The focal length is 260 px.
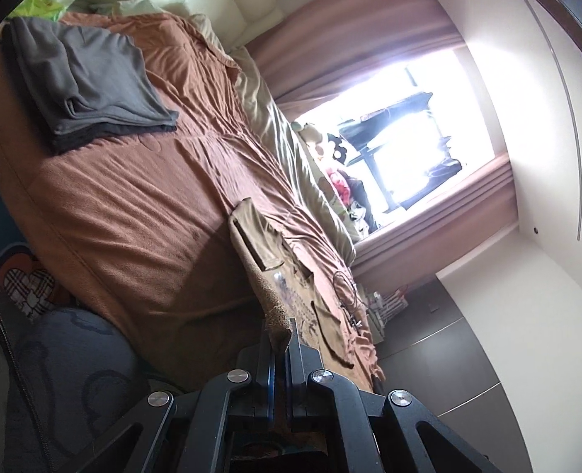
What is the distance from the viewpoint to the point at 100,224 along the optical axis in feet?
0.67

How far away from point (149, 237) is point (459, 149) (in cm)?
295.8

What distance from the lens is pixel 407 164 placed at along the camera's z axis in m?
2.44

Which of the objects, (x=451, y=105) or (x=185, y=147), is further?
(x=451, y=105)

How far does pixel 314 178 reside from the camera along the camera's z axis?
195.6 centimetres

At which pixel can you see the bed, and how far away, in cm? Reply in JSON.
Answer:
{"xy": [129, 203], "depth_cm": 26.2}

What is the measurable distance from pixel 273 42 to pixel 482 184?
205.1cm

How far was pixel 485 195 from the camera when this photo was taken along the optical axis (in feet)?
5.99

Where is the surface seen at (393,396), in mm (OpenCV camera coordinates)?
(33, 48, 63)

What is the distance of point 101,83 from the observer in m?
0.21

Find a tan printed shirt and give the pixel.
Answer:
[262,240]

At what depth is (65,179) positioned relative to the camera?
7.22 inches

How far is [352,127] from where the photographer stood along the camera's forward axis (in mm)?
2070

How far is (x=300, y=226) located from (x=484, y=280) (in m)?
2.03

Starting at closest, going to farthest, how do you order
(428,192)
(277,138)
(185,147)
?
(185,147) → (277,138) → (428,192)

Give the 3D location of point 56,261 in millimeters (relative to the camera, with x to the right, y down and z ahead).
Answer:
(-226, 18, 168)

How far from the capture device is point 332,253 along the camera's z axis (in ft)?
4.21

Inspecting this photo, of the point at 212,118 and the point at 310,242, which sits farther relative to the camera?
the point at 310,242

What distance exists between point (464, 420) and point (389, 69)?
2.47 m
